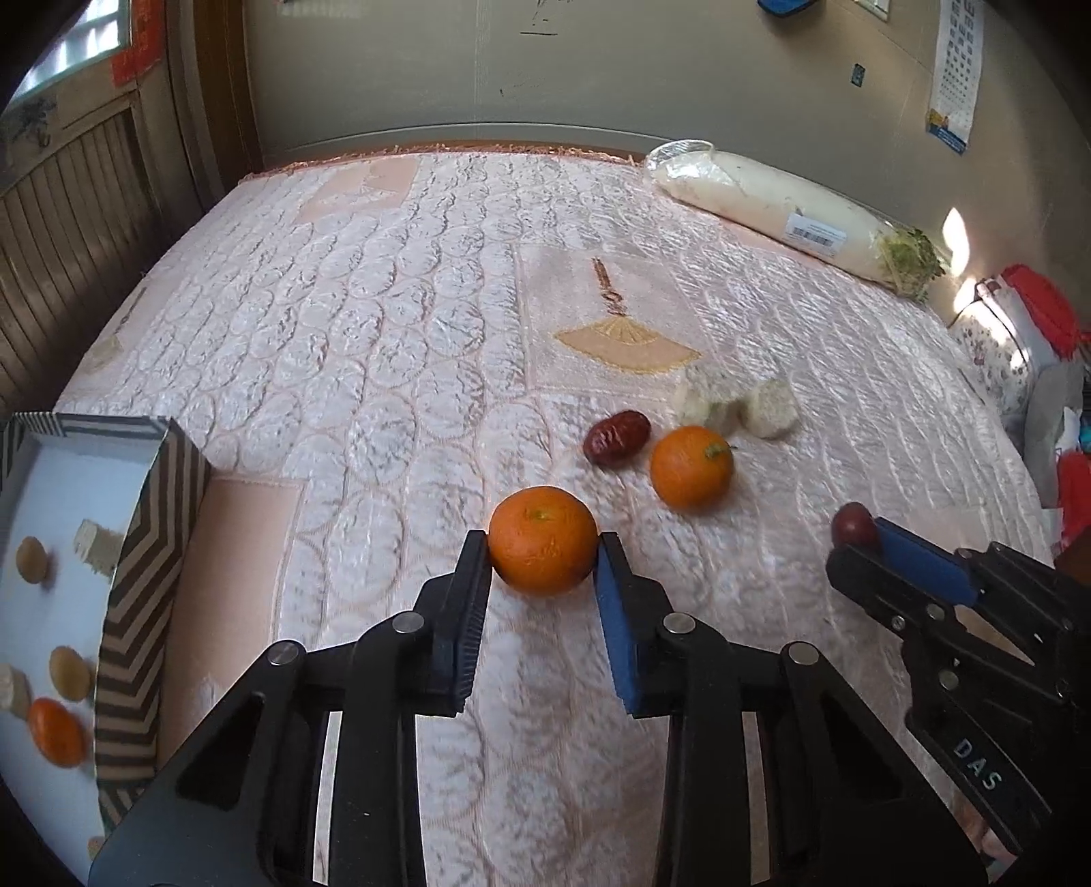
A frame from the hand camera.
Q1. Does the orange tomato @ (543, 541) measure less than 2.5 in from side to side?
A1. Yes.

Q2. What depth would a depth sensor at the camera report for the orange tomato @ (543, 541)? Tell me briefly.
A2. About 4.2 in.

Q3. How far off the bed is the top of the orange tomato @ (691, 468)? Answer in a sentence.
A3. Its top is 1.1 in up.

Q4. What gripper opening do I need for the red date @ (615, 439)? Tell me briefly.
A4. Close to 0.7 in.

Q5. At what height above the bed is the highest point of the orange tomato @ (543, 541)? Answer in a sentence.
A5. It reaches 1.5 in.

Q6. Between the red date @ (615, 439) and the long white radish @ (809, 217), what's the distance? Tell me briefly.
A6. Best guess: 12.2 in.

